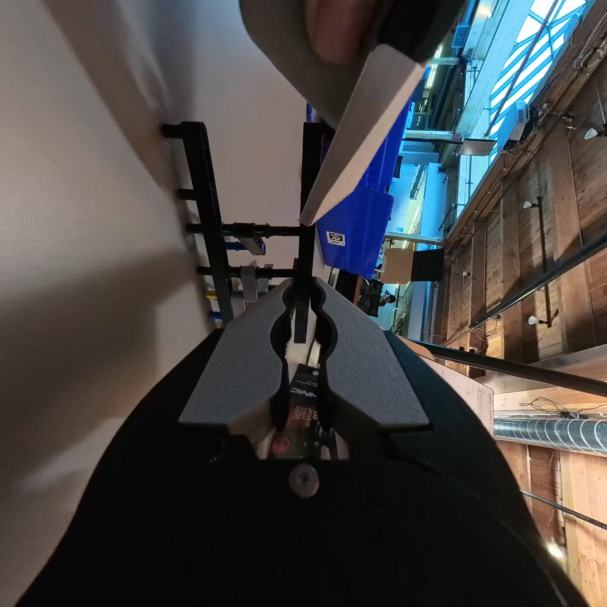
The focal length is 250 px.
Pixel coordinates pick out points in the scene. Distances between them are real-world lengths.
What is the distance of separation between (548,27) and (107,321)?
7553 millimetres

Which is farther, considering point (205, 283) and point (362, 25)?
point (205, 283)

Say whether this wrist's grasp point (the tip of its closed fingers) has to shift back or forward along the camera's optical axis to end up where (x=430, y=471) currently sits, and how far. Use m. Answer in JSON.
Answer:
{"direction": "back", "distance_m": 0.098}

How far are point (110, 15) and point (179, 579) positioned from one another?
0.14 m

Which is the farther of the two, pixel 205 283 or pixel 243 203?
pixel 243 203

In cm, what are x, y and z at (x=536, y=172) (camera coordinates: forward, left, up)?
(465.6, -425.1, 239.0)

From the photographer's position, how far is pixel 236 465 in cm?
5.2

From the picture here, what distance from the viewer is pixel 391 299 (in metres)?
4.00

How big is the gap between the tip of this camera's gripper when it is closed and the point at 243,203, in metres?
0.07

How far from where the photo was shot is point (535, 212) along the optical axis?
452.5 centimetres

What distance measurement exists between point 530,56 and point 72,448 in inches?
304.27

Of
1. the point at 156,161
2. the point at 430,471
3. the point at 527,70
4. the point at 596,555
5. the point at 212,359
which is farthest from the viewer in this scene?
the point at 527,70

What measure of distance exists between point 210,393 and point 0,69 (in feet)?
0.30

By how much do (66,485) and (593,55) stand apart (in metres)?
6.41

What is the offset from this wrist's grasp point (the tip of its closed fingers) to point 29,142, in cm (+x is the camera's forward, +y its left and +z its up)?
(-8.7, 7.1, 2.7)

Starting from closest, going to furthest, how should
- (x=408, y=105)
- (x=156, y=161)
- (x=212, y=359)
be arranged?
1. (x=212, y=359)
2. (x=156, y=161)
3. (x=408, y=105)

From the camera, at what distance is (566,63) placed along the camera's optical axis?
370.4 centimetres

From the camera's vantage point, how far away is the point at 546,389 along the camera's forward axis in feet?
8.80

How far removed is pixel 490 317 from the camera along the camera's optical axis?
4.46m

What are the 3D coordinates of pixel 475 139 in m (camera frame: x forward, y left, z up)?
(2.821, -1.903, 1.812)

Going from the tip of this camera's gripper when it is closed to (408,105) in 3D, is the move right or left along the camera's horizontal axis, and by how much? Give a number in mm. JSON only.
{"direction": "right", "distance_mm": 154}

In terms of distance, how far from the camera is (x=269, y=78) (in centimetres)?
17.5

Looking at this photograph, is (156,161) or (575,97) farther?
(575,97)

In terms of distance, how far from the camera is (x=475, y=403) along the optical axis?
0.64 meters

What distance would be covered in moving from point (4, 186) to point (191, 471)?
0.08 meters

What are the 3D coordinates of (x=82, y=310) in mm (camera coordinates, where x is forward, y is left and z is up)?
(86, 75, -2)

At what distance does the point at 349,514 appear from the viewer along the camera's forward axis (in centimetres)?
4.5
